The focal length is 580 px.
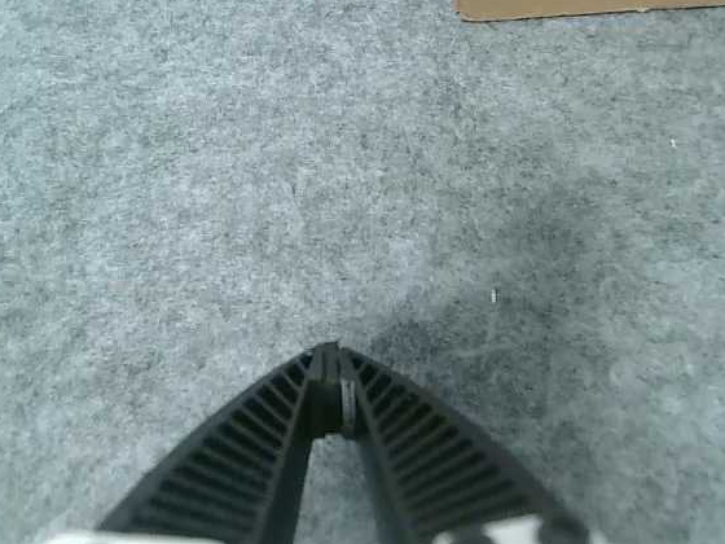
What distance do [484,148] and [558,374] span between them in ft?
0.25

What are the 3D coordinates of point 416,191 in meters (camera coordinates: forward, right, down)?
(0.186, 0.017, -0.026)

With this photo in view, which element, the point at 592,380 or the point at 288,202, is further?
the point at 288,202

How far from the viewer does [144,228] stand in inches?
7.33

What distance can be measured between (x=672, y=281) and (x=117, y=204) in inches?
6.81

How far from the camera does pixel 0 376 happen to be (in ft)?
0.56

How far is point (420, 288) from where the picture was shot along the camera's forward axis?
174 millimetres

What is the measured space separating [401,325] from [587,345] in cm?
5.3

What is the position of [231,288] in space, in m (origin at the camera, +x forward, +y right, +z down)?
(0.177, -0.040, 0.005)

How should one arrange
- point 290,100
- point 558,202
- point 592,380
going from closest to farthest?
point 592,380 → point 558,202 → point 290,100

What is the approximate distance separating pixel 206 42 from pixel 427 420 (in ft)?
0.57

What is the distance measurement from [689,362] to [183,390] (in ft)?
0.46

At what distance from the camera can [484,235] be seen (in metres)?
0.18

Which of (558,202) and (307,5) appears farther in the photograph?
(307,5)

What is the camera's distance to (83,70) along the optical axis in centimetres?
21.2

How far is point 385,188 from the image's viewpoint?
0.614 ft

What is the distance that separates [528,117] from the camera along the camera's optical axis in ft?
0.64

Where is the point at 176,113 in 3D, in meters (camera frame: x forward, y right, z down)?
(0.203, -0.064, -0.055)

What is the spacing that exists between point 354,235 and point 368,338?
0.03 m

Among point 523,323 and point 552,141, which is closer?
point 523,323

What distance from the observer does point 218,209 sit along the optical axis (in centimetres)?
18.8

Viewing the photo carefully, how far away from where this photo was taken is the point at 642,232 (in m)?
0.18

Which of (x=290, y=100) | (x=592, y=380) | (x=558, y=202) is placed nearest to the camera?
(x=592, y=380)
